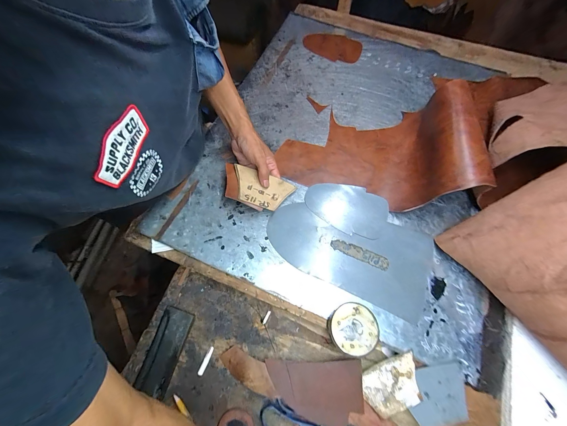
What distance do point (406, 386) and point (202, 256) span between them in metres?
0.39

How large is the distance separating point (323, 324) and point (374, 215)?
23.0cm

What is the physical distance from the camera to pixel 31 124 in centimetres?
15.3

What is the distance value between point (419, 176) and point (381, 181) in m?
0.07

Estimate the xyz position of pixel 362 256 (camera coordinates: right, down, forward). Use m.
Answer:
(0.148, 0.081, 0.449)

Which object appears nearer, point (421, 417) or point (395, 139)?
point (421, 417)

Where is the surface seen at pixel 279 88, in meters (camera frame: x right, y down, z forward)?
(-0.011, -0.321, 0.616)

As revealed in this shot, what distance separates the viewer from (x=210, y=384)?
388 mm

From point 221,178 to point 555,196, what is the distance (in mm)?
548

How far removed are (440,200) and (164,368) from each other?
0.60 metres

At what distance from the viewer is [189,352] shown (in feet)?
1.32

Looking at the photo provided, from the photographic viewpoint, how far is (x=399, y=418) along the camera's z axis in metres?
0.37

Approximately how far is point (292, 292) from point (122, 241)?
3.579 ft

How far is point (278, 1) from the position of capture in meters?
1.39

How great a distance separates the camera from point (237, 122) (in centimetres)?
44.9

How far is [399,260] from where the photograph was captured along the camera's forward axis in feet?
1.46

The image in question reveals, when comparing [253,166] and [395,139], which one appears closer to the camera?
[253,166]

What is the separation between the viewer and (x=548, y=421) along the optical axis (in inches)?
13.22

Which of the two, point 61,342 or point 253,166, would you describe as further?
point 253,166

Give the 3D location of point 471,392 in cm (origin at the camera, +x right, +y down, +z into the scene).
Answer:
(29.0, 27.6, 36.8)

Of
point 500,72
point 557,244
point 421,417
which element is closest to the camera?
point 557,244

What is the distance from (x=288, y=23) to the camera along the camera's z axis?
2.301ft

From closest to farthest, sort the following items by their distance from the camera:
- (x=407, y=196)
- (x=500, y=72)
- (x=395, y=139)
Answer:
(x=407, y=196), (x=395, y=139), (x=500, y=72)
